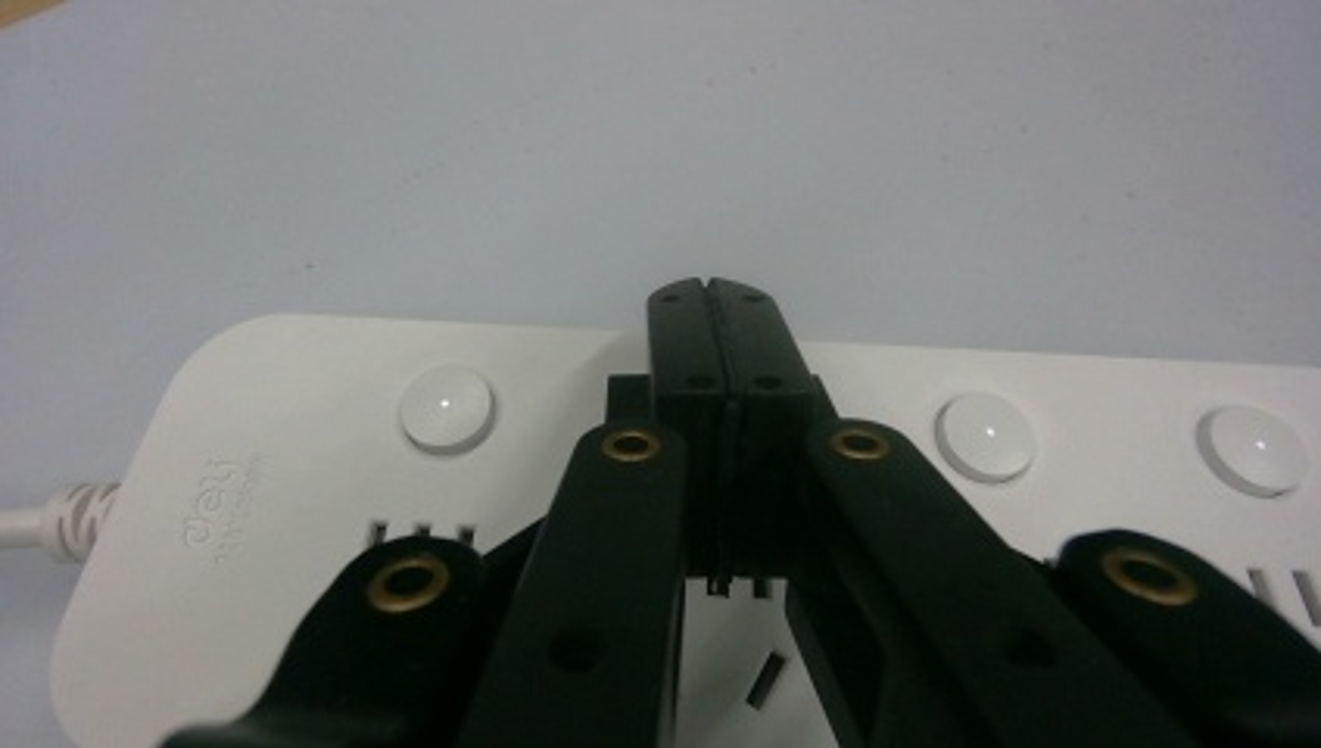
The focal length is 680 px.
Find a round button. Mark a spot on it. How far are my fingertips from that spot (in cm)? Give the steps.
Where the fingertips would meet: pixel (690, 345), depth: about 10.8 cm
Round button: pixel (982, 431), depth: about 10.9 cm
Ahead = object depth - fingertip depth = 10.9 - 10.8 = 0.1 cm
Right of the fingertips: about 4.7 cm
Down from the fingertips: about 1.4 cm
Distance = sqrt(ahead^2 + right^2 + down^2) = sqrt(0.1^2 + 4.7^2 + 1.4^2) = 4.9 cm
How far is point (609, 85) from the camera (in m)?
0.197
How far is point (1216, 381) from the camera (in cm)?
11.5
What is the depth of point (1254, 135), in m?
0.190
